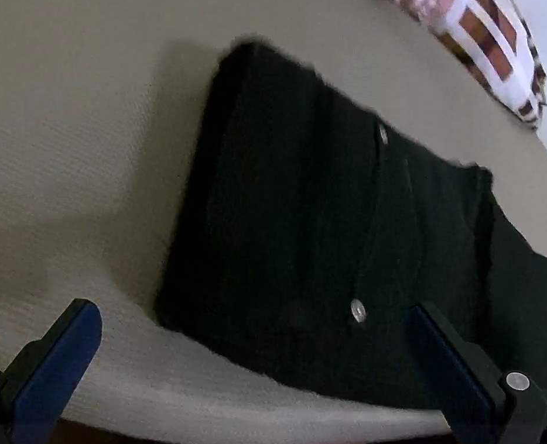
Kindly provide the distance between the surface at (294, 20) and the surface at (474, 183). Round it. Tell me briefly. A string stretched from the surface at (294, 20) to the surface at (474, 183) would measure 23 cm.
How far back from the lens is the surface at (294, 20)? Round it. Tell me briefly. Relative to the camera, the surface at (294, 20) sits at a depth of 28 cm.
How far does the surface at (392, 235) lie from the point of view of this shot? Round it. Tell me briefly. Along the camera's viewing axis, the surface at (392, 235) is 21 cm out.
